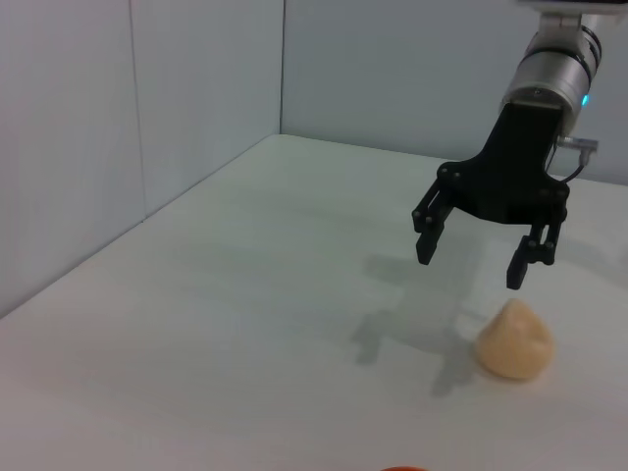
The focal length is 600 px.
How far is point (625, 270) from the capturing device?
62.6 centimetres

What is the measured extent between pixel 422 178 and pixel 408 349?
16.08 inches

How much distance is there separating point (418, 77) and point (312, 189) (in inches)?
9.99

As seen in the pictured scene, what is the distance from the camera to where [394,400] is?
428 mm

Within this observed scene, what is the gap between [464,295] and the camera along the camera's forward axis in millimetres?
564

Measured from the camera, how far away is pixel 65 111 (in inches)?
20.07

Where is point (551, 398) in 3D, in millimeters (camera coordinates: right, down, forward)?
(178, 117, 440)

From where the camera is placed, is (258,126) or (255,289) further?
(258,126)

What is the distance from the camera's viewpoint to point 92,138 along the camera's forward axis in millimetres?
551

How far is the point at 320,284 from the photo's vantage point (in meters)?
0.567

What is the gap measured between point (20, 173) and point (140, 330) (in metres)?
0.157

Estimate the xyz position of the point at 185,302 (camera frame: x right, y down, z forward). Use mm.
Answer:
(-107, 57, 525)

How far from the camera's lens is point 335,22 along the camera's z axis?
0.886 metres

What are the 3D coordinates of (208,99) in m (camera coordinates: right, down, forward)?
(-0.122, -0.171, 0.739)

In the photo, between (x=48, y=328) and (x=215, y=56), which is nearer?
(x=48, y=328)

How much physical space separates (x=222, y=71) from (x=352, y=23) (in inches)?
9.34

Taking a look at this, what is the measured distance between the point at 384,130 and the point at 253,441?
2.096 feet

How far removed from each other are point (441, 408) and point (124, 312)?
26.9 cm

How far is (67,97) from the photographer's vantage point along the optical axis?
1.668ft

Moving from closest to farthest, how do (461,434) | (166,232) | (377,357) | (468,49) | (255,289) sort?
1. (461,434)
2. (377,357)
3. (255,289)
4. (166,232)
5. (468,49)

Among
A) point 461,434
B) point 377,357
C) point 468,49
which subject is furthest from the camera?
point 468,49

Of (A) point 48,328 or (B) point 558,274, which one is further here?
(B) point 558,274

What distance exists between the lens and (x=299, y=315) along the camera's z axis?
518 millimetres
